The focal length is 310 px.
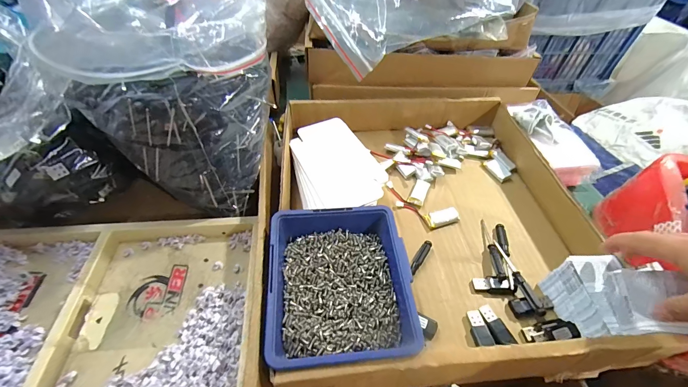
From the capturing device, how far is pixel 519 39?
0.49 m

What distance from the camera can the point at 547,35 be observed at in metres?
1.18

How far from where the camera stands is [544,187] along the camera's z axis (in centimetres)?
39.8

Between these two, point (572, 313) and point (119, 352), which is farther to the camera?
point (572, 313)

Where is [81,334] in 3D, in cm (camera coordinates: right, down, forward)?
(-23.6, 12.7, 27.5)

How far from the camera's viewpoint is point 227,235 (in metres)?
0.35

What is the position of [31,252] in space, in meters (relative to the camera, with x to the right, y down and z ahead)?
(-0.331, 0.062, 0.324)

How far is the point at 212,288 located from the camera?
0.31 meters

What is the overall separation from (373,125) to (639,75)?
1591mm

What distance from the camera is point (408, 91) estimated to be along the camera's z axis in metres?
0.50

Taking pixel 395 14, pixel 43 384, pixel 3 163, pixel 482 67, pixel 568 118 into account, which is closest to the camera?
pixel 43 384

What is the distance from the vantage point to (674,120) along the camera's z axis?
87.5cm

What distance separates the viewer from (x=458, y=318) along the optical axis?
0.31 m

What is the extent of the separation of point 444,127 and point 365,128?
129mm

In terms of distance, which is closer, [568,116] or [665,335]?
[665,335]

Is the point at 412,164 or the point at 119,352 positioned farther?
the point at 412,164

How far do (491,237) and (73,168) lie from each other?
463mm

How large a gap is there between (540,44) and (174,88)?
1418 mm

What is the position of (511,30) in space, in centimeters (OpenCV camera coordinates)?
(25.8, -25.1, 47.1)

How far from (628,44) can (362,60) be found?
150.5cm

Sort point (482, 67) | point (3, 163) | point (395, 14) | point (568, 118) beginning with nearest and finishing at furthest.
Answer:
point (3, 163) < point (395, 14) < point (482, 67) < point (568, 118)

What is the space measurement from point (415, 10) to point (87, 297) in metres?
0.51

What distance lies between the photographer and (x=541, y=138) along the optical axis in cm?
43.1
